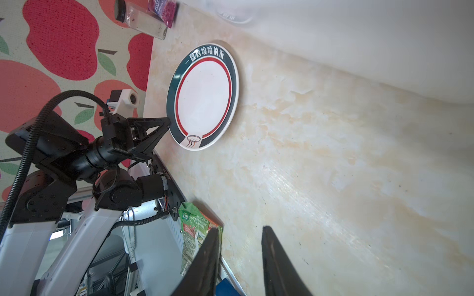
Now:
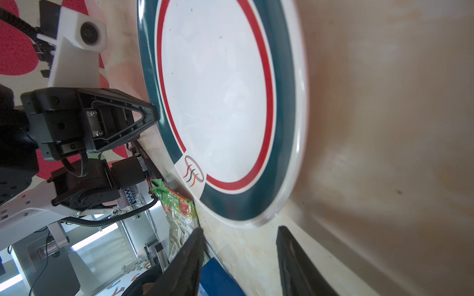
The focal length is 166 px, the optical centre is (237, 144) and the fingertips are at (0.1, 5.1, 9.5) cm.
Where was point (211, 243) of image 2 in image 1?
[228, 265]
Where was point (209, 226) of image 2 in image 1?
[233, 250]
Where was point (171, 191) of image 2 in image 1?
[199, 215]
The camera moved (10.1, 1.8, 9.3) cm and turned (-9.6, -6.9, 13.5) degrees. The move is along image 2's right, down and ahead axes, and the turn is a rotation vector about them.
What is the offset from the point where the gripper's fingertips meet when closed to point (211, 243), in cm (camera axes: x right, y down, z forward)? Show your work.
In image 1: (228, 265)
Lens distortion: small
With the camera's turn undone = (228, 265) rotated by (9.6, 6.9, -13.5) degrees = (271, 225)
Shift in x = 271 - 211 = 60 px
Pixels from centre = 271 - 237 = 34 px
Depth = (focal length · move right - pixels from centre · move ahead) / shift = (166 · 10.1 - 34 · 9.3) / 60 = (1676.6 - 316.2) / 60 = 1360.4 / 60 = 22.7 cm
Right of the camera ≈ -3.6 cm
Down from the camera ≈ 12.7 cm
Offset = (right, down, depth) - fingertips = (-3.6, 12.7, 22.7) - (0.1, 5.1, 9.5) = (-3.7, 7.6, 13.2) cm
Between the fingers? no
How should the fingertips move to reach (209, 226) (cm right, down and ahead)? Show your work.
In image 1: (233, 250)
Lens distortion: small
With the camera's turn undone = (233, 250) rotated by (9.6, 6.9, -13.5) degrees = (272, 211)
Shift in x = 272 - 209 = 63 px
Pixels from centre = 272 - 237 = 35 px
Depth = (focal length · move right - pixels from centre · move ahead) / shift = (166 · 10.1 - 35 · 9.3) / 63 = (1676.6 - 325.5) / 63 = 1351.1 / 63 = 21.4 cm
Right of the camera ≈ -3.6 cm
Down from the camera ≈ 10.0 cm
Offset = (right, down, depth) - fingertips = (-3.6, 10.0, 21.4) - (0.1, 5.1, 9.5) = (-3.7, 4.9, 11.9) cm
Between the fingers? no
